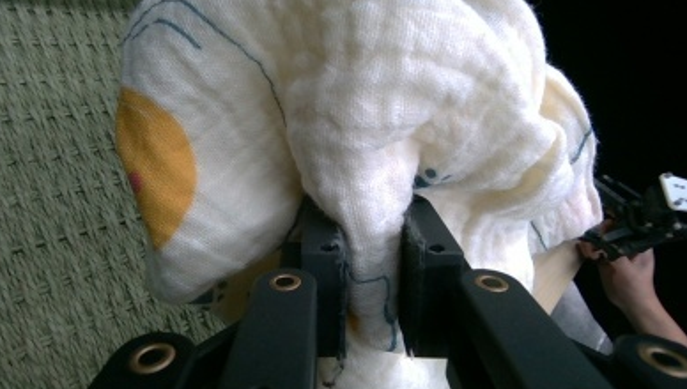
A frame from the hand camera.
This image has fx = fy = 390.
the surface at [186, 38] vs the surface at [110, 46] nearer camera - the surface at [186, 38]
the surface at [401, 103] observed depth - 8.2 cm
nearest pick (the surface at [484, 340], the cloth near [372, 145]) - the surface at [484, 340]
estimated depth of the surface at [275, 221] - 9.9 cm
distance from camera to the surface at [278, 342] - 5.6 cm
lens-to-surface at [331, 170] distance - 8.5 cm
